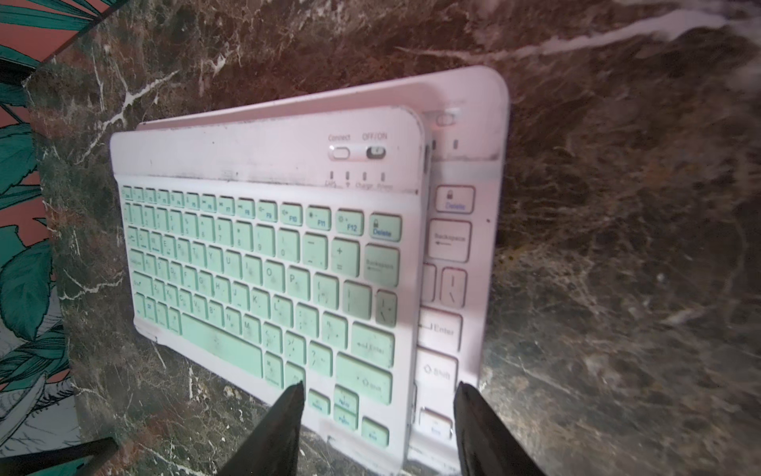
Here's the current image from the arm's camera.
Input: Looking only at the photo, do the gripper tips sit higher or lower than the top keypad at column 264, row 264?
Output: The gripper tips are lower in the photo.
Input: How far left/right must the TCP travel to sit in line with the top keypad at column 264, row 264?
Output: Approximately 5.9 centimetres left.
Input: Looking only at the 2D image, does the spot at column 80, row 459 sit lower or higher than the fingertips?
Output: In the 2D image, the spot at column 80, row 459 appears lower than the fingertips.
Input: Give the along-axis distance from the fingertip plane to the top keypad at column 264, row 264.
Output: Estimated 5.6 centimetres.
